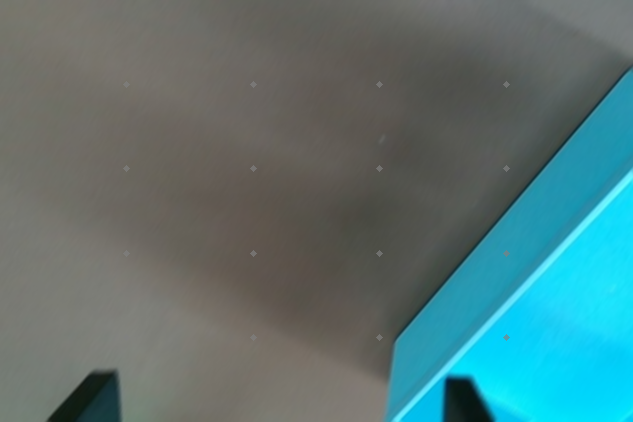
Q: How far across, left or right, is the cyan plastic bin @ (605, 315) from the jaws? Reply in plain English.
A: Just about 9.7 inches right.
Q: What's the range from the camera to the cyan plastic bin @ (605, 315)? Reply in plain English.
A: Its depth is about 17.9 inches.
